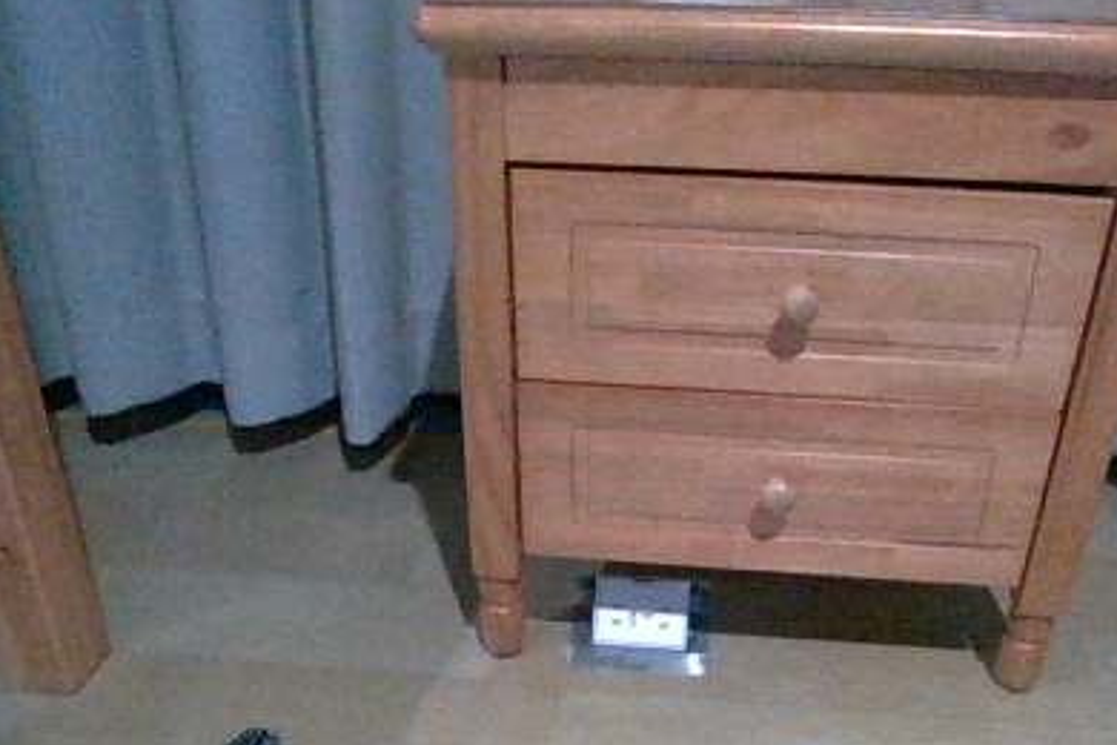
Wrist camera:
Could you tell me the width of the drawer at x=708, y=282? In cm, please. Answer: It's about 13.6 centimeters across.
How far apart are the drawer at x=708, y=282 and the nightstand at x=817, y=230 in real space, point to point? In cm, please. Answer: That's roughly 7.4 centimeters.
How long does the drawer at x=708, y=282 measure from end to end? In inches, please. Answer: I'd say 14.2 inches.
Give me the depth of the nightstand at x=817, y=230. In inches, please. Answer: Roughly 27.5 inches.
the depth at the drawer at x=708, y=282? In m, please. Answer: Somewhere near 0.719 meters.
